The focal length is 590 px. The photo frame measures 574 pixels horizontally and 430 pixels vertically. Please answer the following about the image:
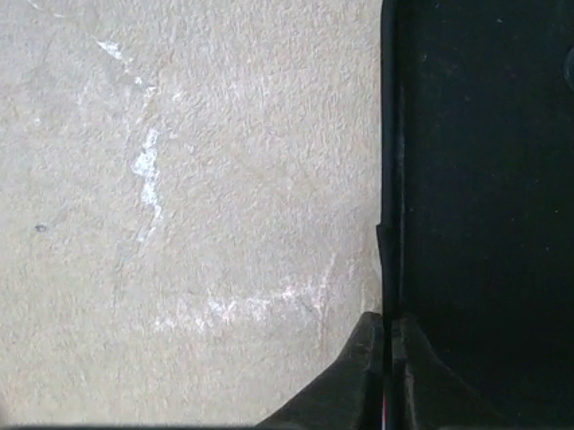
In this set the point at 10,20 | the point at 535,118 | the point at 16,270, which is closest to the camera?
the point at 535,118

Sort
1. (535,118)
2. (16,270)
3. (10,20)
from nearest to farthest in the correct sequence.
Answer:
(535,118), (10,20), (16,270)

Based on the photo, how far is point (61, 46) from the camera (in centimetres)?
15.0

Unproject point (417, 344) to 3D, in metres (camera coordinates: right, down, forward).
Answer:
(0.026, 0.026, 0.114)

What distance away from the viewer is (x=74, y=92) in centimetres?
15.3

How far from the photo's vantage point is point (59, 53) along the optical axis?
15.1cm

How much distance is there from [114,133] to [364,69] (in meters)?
0.06

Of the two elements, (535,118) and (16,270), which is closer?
(535,118)

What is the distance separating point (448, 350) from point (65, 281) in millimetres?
105

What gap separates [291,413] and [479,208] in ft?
0.23

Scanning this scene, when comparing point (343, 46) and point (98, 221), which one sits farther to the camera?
point (98, 221)

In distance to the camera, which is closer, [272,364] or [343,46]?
[343,46]

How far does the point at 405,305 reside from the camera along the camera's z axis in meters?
0.14

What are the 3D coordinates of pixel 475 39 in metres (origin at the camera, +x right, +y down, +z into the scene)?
(0.040, -0.037, 0.122)

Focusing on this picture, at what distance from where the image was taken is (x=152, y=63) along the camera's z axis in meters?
0.15

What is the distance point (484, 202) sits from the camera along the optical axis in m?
0.13

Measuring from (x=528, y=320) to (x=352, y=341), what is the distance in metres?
0.05

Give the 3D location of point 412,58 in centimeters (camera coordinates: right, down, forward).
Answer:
(2.7, -3.4, 12.7)

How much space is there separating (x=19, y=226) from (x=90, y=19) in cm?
5.9

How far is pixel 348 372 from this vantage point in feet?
0.33

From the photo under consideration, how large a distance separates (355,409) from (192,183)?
8.5cm

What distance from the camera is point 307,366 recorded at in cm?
16.1

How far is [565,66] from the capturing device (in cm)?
11.8
